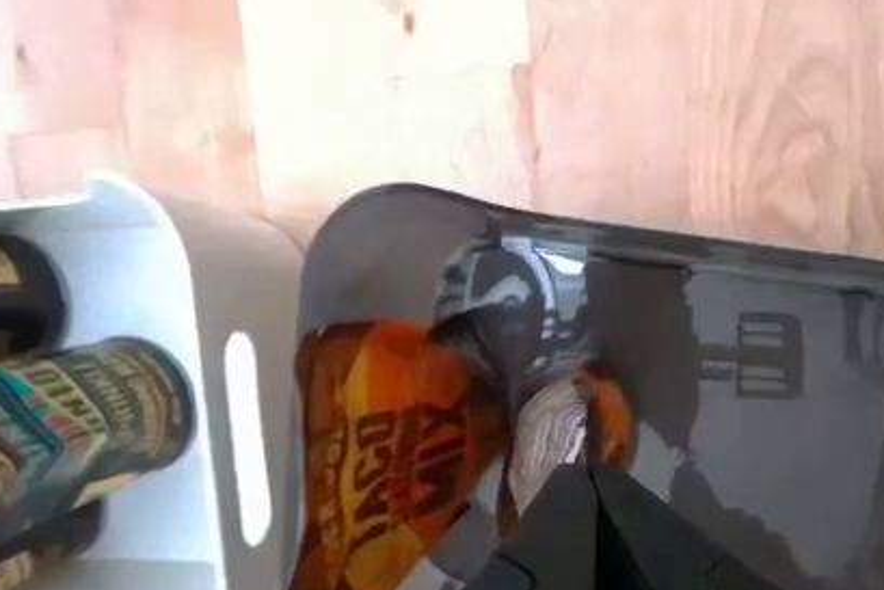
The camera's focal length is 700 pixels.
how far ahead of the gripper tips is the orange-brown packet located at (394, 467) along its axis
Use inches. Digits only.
2.1
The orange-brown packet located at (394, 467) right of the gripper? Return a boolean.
false
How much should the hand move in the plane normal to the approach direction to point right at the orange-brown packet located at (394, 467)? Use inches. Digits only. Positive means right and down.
[-1.6, 0.8]
